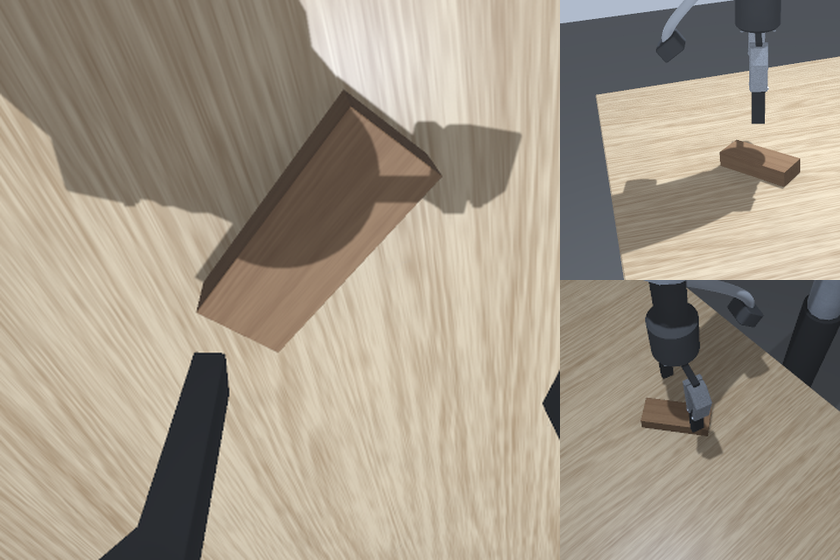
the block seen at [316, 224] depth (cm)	20.0
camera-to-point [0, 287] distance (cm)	25.3
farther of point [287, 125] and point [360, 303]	point [360, 303]
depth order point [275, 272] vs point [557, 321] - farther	point [557, 321]
